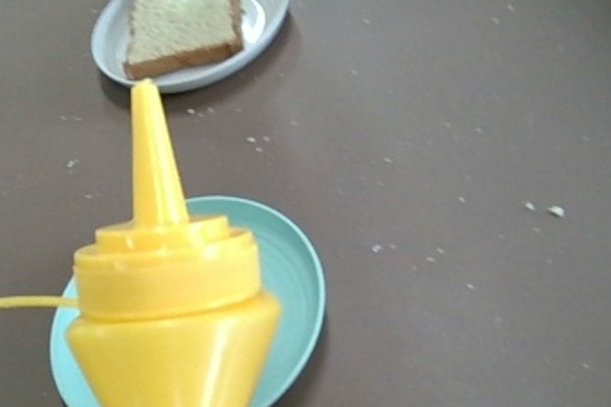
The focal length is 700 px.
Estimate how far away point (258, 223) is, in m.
0.511
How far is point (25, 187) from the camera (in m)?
0.632
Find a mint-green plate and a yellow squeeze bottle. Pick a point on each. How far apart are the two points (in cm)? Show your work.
Mint-green plate: at (289, 260), depth ≈ 49.3 cm
Yellow squeeze bottle: at (169, 336), depth ≈ 13.9 cm
Offset across the image ≈ 5.6 cm
Depth offset = 49.3 - 13.9 = 35.4 cm
Distance = sqrt(offset across the image^2 + depth offset^2) = sqrt(5.6^2 + 35.4^2) = 35.8 cm
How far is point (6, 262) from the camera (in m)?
0.587
